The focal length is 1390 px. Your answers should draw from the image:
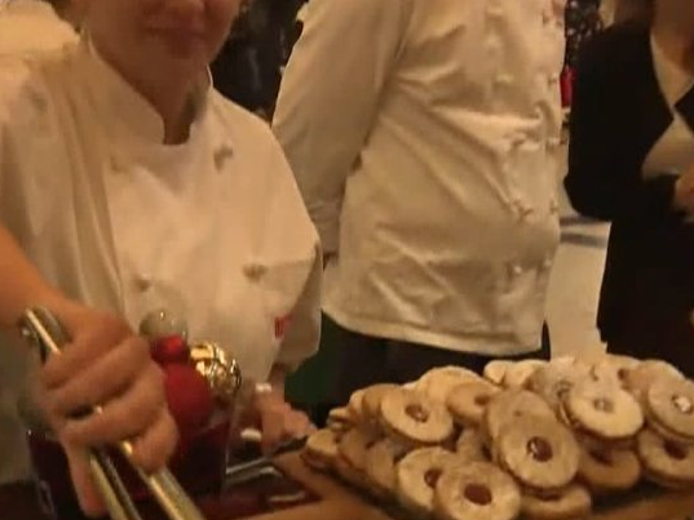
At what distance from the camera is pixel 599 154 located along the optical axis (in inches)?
90.7

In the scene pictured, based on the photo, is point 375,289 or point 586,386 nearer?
point 586,386

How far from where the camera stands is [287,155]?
218 centimetres

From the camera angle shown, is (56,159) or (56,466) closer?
(56,466)

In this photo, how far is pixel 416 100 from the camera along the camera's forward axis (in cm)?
212

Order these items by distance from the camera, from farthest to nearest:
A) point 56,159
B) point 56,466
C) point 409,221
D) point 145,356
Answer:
point 409,221
point 56,159
point 56,466
point 145,356

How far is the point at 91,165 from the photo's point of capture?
1390 millimetres

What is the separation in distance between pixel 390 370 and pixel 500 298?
0.66 ft

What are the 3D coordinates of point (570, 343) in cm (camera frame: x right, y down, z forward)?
(67, 25, 429)

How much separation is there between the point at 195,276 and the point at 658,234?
105 centimetres

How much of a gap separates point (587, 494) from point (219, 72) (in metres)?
5.10

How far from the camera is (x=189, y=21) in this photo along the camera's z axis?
4.21ft

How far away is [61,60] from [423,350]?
92 cm

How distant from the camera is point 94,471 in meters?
0.83

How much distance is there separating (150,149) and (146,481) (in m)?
0.65

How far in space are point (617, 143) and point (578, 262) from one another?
317 centimetres

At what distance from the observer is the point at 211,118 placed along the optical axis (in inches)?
59.4

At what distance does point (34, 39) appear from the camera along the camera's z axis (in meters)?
2.35

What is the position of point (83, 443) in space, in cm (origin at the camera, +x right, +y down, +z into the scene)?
(-16, 11, 82)

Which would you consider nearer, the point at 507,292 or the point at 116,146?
the point at 116,146

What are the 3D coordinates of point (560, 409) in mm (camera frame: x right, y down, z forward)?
(209, 148, 1395)

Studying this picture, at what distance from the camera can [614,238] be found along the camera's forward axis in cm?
234

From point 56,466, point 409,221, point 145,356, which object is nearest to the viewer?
point 145,356
